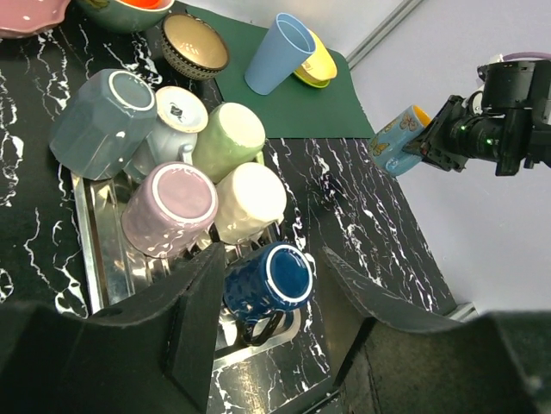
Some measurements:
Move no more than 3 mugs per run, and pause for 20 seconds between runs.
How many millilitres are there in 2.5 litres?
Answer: There are 2500 millilitres in 2.5 litres.
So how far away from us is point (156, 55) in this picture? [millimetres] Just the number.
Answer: 537
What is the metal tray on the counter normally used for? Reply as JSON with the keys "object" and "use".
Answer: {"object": "metal tray", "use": "holding or carrying items such as dishes"}
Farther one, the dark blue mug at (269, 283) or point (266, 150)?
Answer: point (266, 150)
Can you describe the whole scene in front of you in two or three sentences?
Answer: A group of upside-down mugs in different colours sits on a metal tray, on a black surface with white marbling. Behind them are some bowls and a green mat with a blue cup and yellow dishware on it. On the right, another robot gripper is holding a patterned cup.
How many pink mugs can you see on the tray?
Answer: There is one pink mug on the tray.
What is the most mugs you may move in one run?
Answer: You may move at most 3 mugs per run.
